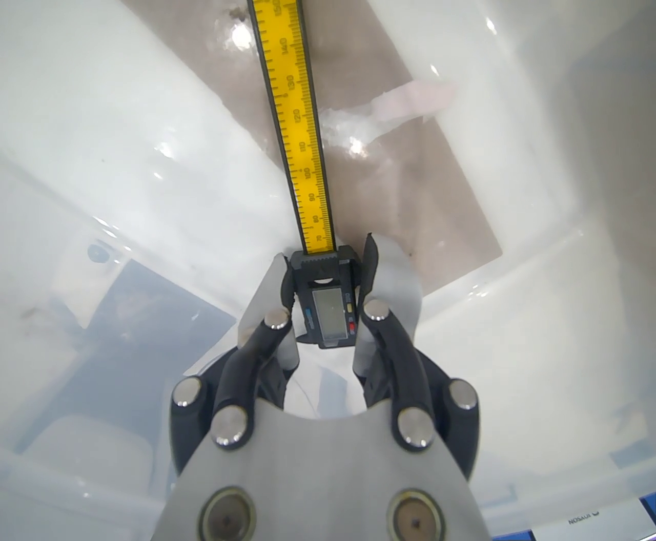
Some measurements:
Width-wise, the grey display comes in at 14 mm.
The distance between the lens and the grey display is 127 mm.
Straight-line distance, the caliper @ (294,128) to the grey display @ (330,312): 85 mm.
